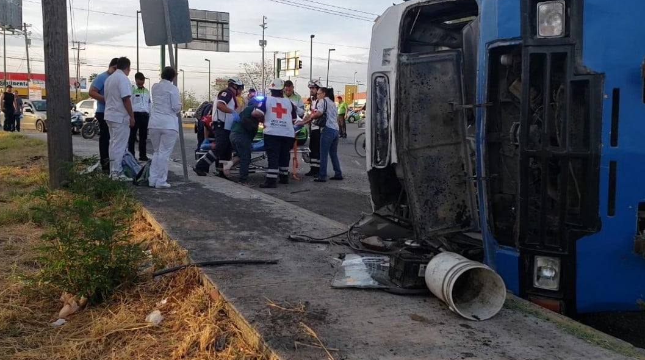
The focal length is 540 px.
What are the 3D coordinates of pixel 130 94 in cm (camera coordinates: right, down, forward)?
(-254, -113, 699)

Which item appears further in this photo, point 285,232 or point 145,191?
point 145,191

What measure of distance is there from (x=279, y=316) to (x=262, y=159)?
25.0ft

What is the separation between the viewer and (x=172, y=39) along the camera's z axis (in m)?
7.53

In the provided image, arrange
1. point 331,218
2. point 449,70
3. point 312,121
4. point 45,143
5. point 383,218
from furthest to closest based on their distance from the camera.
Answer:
point 45,143 → point 312,121 → point 331,218 → point 383,218 → point 449,70

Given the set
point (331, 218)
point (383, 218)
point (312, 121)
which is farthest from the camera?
point (312, 121)

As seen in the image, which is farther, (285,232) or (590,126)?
(285,232)

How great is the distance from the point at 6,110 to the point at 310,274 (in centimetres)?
2160

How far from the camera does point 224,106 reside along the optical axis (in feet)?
28.7

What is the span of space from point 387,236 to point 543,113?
1.88 meters

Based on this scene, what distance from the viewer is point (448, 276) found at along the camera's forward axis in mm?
3003

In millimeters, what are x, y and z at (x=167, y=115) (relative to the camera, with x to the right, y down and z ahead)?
(-2101, -881, 7194)

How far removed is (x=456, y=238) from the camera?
155 inches

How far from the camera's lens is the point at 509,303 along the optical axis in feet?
10.4

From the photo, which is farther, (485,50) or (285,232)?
(285,232)

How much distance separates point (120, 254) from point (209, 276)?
58cm

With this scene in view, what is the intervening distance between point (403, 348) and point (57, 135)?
570 cm

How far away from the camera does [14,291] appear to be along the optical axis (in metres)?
3.43

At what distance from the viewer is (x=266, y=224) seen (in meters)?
5.14

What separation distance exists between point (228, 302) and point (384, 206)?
1.99 metres

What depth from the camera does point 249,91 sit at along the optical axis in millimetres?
9864

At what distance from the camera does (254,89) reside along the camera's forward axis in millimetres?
10829

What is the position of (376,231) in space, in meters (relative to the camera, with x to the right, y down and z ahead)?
(0.46, 0.44, 4.60)
